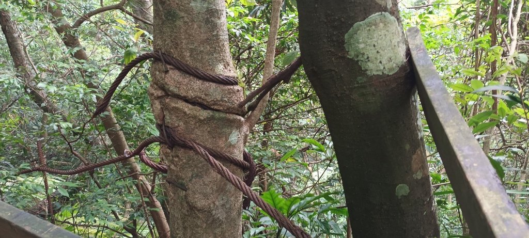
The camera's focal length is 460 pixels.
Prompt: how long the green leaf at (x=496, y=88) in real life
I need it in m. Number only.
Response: 0.12

